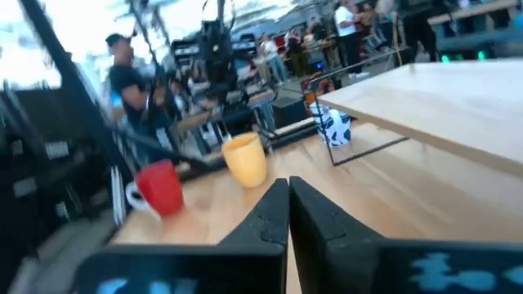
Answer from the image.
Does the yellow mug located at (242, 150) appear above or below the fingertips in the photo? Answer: Above.
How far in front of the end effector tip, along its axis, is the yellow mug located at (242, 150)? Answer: 41.7 centimetres.
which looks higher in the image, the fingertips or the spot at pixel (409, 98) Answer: The spot at pixel (409, 98).
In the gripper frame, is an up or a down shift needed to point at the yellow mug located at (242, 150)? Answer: Down.
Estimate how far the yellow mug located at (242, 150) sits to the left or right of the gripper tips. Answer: 5.3 centimetres to the left.
